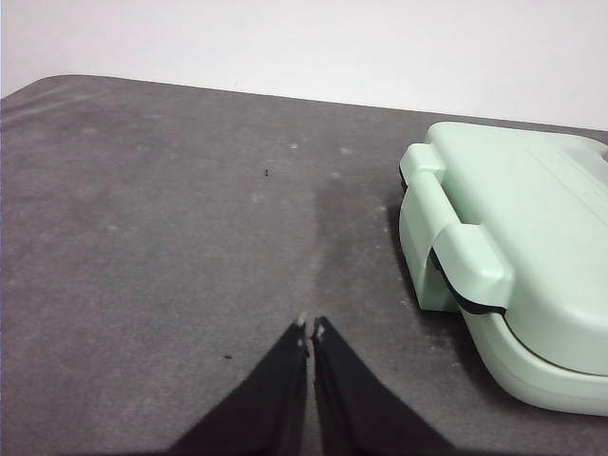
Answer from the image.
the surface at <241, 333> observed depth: 26.9 centimetres
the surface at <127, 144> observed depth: 47.5 centimetres
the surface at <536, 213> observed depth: 25.8 centimetres
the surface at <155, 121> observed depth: 54.1 centimetres
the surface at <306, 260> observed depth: 33.8 centimetres
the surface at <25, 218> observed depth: 34.2 centimetres
